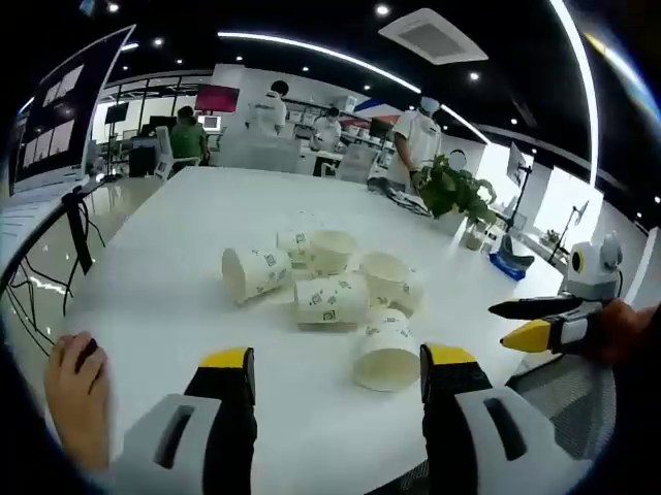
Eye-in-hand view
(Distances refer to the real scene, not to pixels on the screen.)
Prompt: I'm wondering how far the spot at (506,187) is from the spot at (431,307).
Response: About 482.3cm apart.

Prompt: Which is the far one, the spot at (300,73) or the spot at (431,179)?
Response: The farther one is the spot at (300,73).

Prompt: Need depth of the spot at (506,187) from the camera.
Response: I'd estimate 345.7cm.

